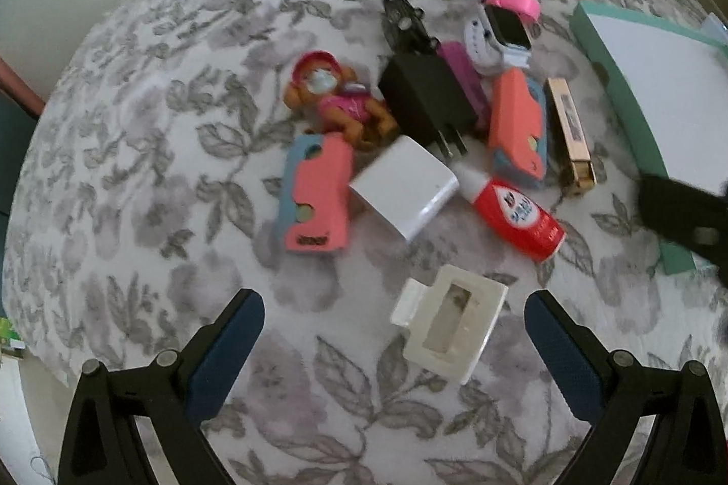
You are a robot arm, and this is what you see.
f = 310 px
Query: Moving your eyes upward from the bottom of the picture, which do you hit first: the white charger cube @ (406, 183) or the toy dog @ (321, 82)? Answer in JSON.
Result: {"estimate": "the white charger cube"}
Query: Were the photo printed and hung upside down on a wall, which of the toy dog or the white charger cube @ (406, 183) would be seen nearer the floor? Answer in JSON.
Result: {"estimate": "the toy dog"}
